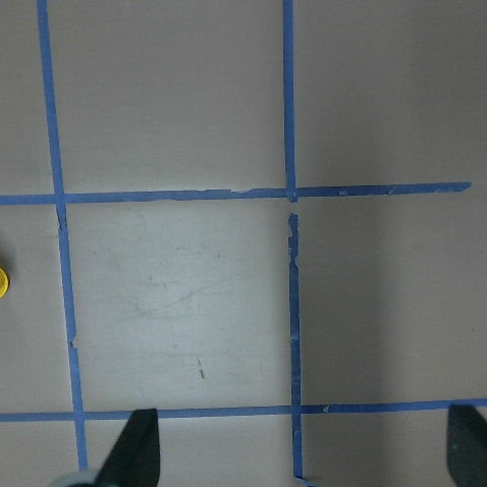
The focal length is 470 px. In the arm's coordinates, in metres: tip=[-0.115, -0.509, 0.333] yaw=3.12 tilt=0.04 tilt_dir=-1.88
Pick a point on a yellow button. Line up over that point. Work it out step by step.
Yellow button: at (2, 280)
Going straight down, the gripper lands at: (273, 277)
Error right in the picture ≈ -0.285 m
Error up in the picture ≈ 0.003 m
Picture right, in the arm's axes = (cos(yaw), sin(yaw)) = (cos(3.12), sin(3.12)) = (-1.000, 0.022)
Picture up, in the arm's axes = (-sin(yaw), cos(yaw)) = (-0.022, -1.000)
Move = error right · picture right + error up · picture up = -0.285 · (-1.000, 0.022) + 0.003 · (-0.022, -1.000) = (0.285, -0.009) m
Goal = tip + move = (-0.115, -0.509) + (0.285, -0.009) = (0.170, -0.518) m
Distance to move = √(0.285² + (-0.009)²) = 0.285 m
Lined up before moving (within 0.02 m)? 0.285 ≥ 0.02, so no
